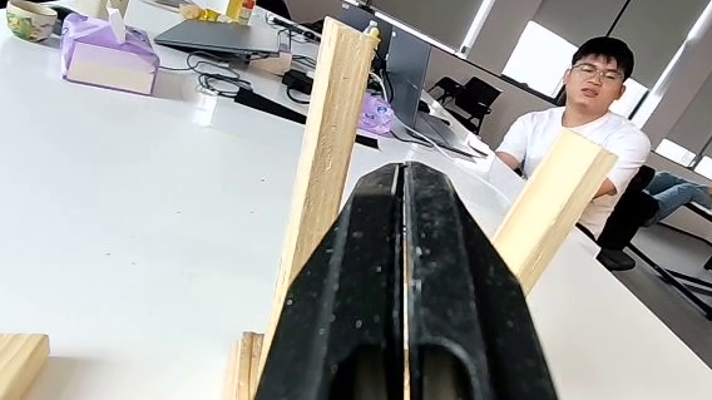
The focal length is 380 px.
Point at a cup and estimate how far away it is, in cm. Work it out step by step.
Position in the image: (31, 20)
Edge pixels: (25, 39), (34, 3)
Apparent size = √((34 - 25)² + (39 - 3)²) = 37 px
True size ≈ 5.3 cm
Depth = focal length · true size / apparent size = 380 · 5.3 / 37 = 54.4 cm
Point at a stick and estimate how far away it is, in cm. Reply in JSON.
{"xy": [572, 173], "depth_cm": 22.6}
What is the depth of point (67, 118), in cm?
40.9
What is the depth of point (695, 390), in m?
0.470
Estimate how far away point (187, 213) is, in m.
0.359
